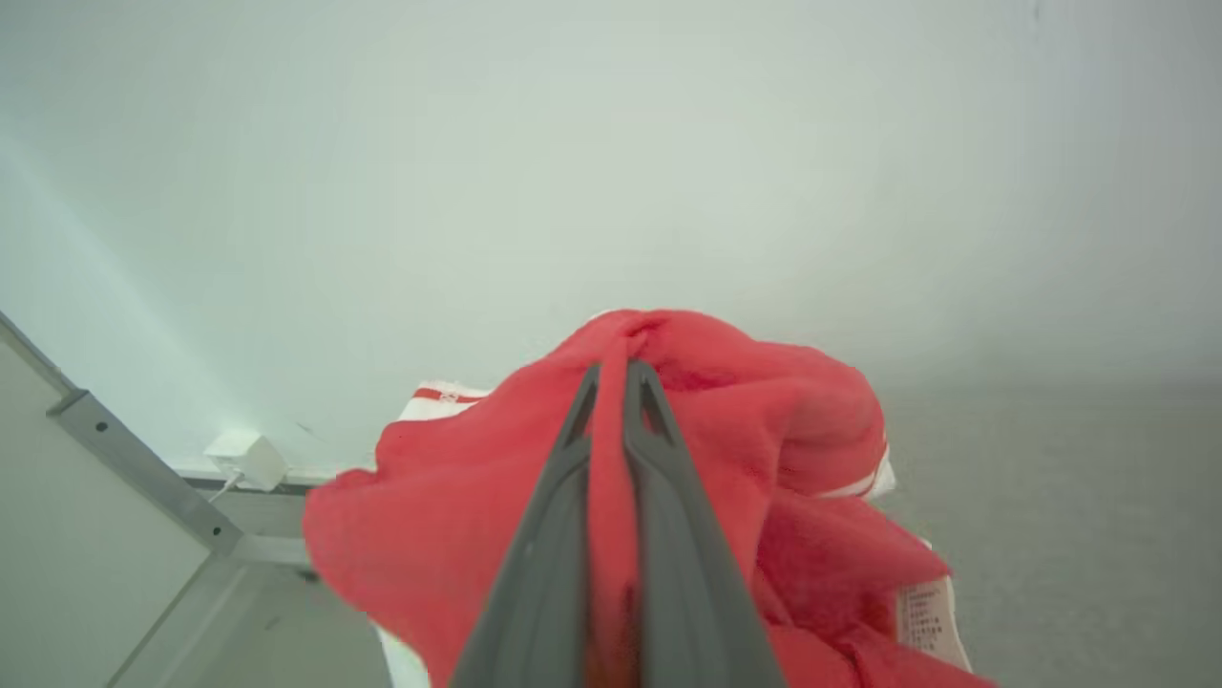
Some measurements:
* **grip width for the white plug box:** 4.5 inches.
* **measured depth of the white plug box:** 28.1 inches.
